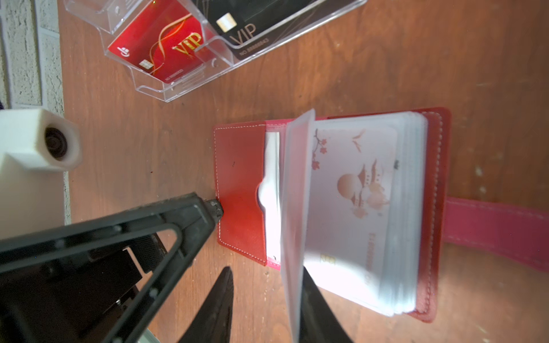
Estimate the camera's range to the red VIP card at pixel column 160, row 44. I need it in mm. Digits only.
156
What's the camera's distance to point column 453, row 298 (mm)? Digits only.
99
How much distance separates the camera from the red card holder at pixel column 240, row 183 (mm)? Digits only.
155
Which would the camera see as farther away: point column 177, row 221 or point column 91, row 112?
point column 91, row 112
What distance separates point column 115, row 43 from the camera (mm)? Digits only.
154
Is it point column 229, row 132 or point column 85, row 224 that's closer to the camera?
point column 85, row 224
How long would a straight line from the red VIP card at pixel column 160, row 44 to point column 115, row 43 be (mm)? Digits only.
36
Give me the range from the camera to point column 282, row 35. I need it in mm. Digits only.
131
